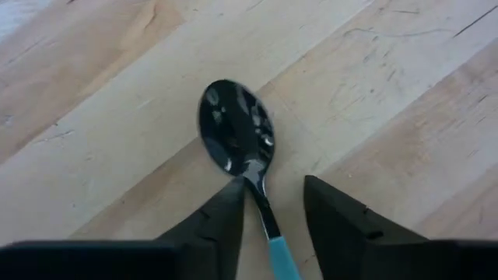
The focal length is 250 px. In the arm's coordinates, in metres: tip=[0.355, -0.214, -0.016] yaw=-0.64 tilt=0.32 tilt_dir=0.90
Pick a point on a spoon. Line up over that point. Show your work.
Spoon: at (236, 136)
Going straight down, the gripper lands at: (274, 186)
Gap right in the image ≈ -0.015 m
Gap up in the image ≈ 0.021 m
Image right, in the arm's axes = (cos(yaw), sin(yaw)) = (cos(-0.64), sin(-0.64)) = (0.802, -0.597)
Image up, in the arm's axes = (-sin(yaw), cos(yaw)) = (0.597, 0.802)
Move = gap right × image right + gap up × image up = -0.015 × (0.802, -0.597) + 0.021 × (0.597, 0.802) = (0.001, 0.026) m
Goal = tip + move = (0.355, -0.214) + (0.001, 0.026) = (0.356, -0.188) m
Distance to move = √(0.001² + 0.026²) = 0.026 m
Lined up before moving (within 0.02 m)? 0.026 ≥ 0.02, so no
